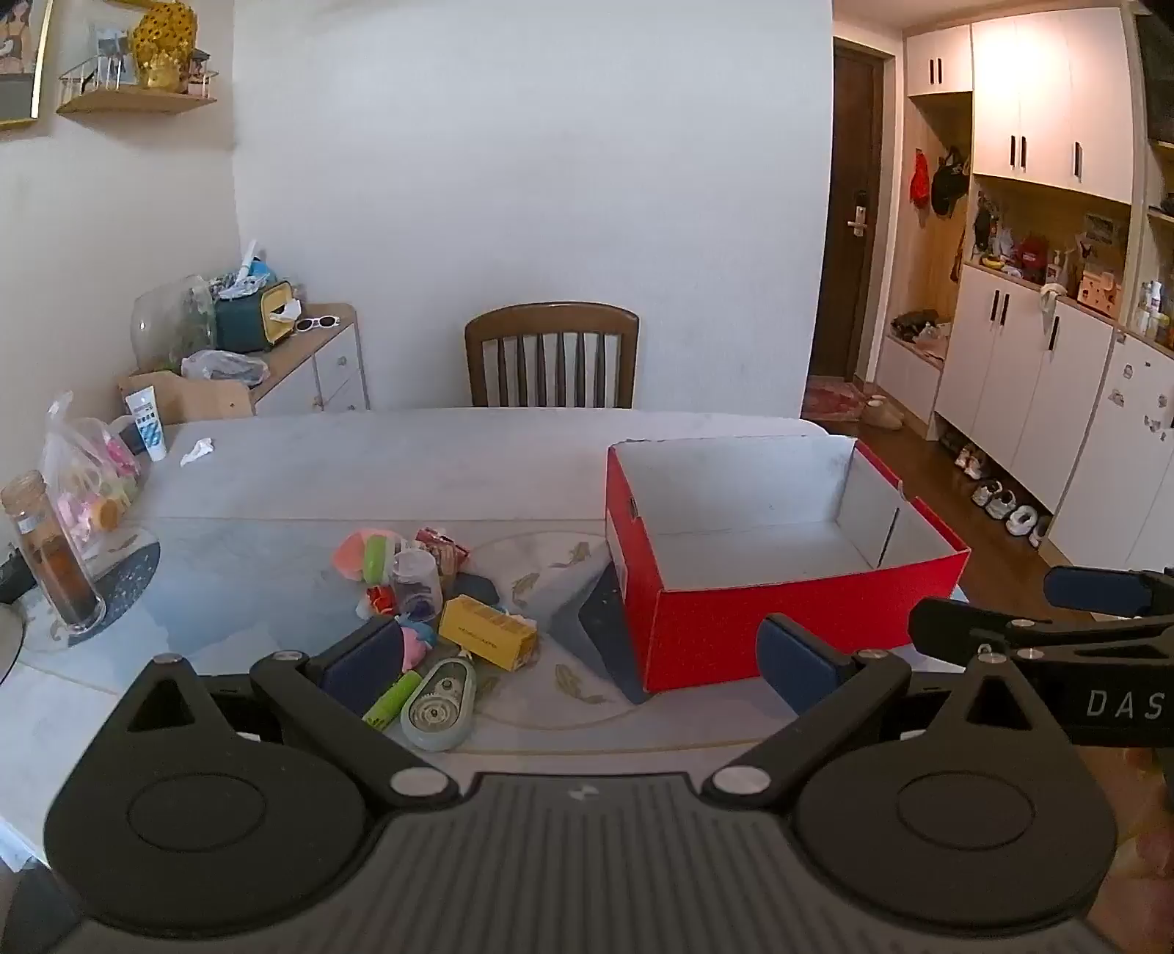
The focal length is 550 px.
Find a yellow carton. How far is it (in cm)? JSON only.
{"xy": [483, 630], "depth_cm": 41.4}
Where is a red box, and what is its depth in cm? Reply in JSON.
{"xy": [723, 531], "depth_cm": 58.0}
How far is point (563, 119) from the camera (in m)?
1.12
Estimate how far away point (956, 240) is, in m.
2.26
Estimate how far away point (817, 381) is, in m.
3.02
